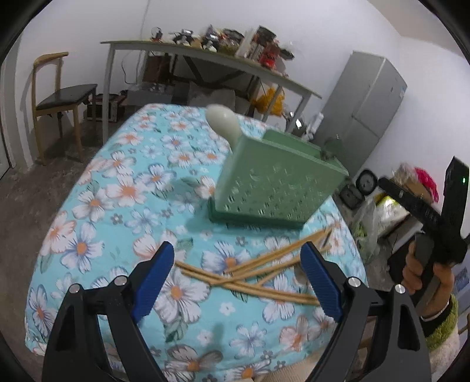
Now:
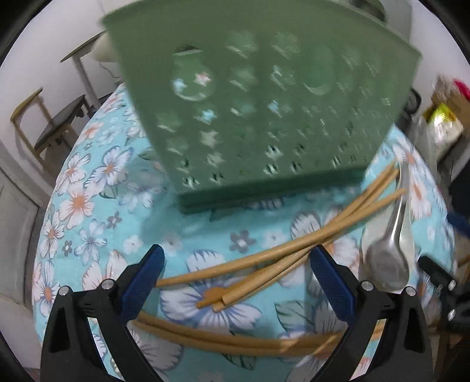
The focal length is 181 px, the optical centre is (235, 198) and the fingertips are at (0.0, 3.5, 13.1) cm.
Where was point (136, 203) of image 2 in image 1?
[184, 208]
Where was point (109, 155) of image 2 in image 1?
[154, 168]
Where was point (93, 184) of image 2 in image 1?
[142, 183]
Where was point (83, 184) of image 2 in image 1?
[133, 179]
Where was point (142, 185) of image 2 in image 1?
[186, 199]
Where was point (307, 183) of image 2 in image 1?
[272, 223]
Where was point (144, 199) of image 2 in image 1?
[189, 207]
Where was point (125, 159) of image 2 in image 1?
[170, 178]
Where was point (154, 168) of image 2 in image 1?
[194, 192]
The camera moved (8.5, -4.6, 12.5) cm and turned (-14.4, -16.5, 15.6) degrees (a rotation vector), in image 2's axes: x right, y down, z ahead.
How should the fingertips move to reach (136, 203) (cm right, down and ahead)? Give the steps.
Same point in image 1: (184, 208)
Lens distortion: too large to triangulate
Depth ≈ 14.4 cm
Right of the camera ≈ -8.8 cm
Down from the camera ≈ 0.5 cm
From the fingertips = (right, down, depth) - fingertips = (-8.8, 0.5, 14.4) - (0.0, 3.5, 13.1) = (-8.8, -3.0, 1.3) cm
Would the fingertips close on that exact spot? no
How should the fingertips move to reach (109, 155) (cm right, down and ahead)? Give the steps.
Same point in image 1: (154, 168)
Lens distortion: too large to triangulate
Depth ≈ 18.5 cm
Right of the camera ≈ -16.0 cm
Down from the camera ≈ -5.5 cm
From the fingertips = (right, down, depth) - fingertips = (-16.0, -5.5, 18.5) - (0.0, 3.5, 13.1) = (-16.0, -9.0, 5.4) cm
Would the fingertips close on that exact spot? no
